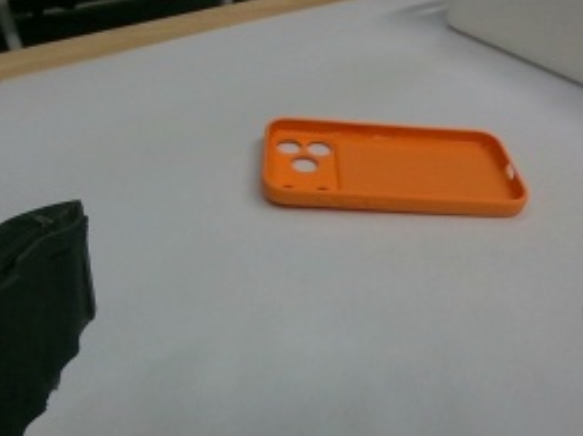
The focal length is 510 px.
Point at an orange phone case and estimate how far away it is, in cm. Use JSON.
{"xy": [358, 165], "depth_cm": 31.0}
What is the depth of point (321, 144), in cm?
32.9
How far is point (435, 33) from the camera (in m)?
0.476
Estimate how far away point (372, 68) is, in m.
0.415
